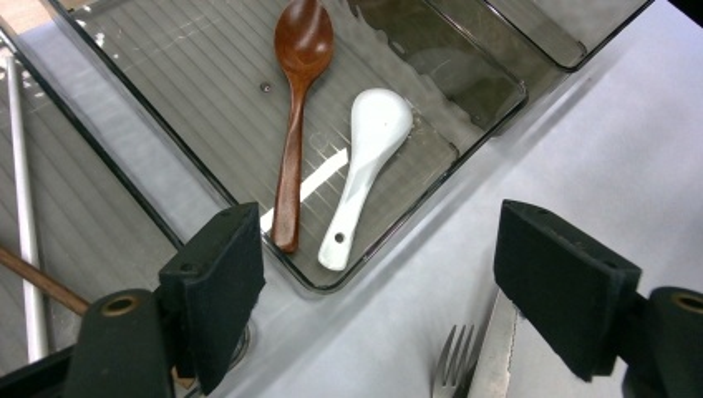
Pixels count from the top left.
Prompt: is the white ceramic spoon @ (365,166) closer than 7 in to the camera
Return a boolean.
Response: false

Prompt: Which one is more distant from the lens: the spot at pixel (533,226) or the spot at pixel (223,111)? Answer in a sentence.
Response: Ranking the spot at pixel (533,226) and the spot at pixel (223,111) by depth, the farther comes out as the spot at pixel (223,111).

Prompt: please estimate depth for the spot at pixel (269,337)
(in inches) Answer in a sentence.
Response: The distance between the camera and the spot at pixel (269,337) comes out to 7.9 in.

Prompt: What's the 3D distance the brown wooden spoon @ (297,106) to the spot at pixel (377,234) in inches? Answer in a sentence.
Response: Between the brown wooden spoon @ (297,106) and the spot at pixel (377,234), the distance is 3.8 in.

Prompt: Work out how far the brown wooden spoon @ (297,106) is from the camera's viewpoint. (in inches) Answer in a sentence.
Response: The camera is separated from the brown wooden spoon @ (297,106) by 9.2 in.

